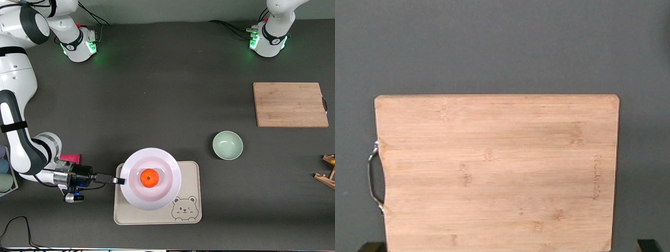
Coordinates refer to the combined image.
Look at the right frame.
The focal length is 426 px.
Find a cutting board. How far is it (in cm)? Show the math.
Pixel: (497, 174)
Endpoints: (383, 175), (615, 175)
Span in the image = 615 - 383 = 232 px
Physical span ≈ 32.9 cm
Depth = focal length * physical span / span in the image = 426 * 32.9 / 232 = 60.4 cm
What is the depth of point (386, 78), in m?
0.574
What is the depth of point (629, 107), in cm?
60.4
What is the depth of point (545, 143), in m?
0.595
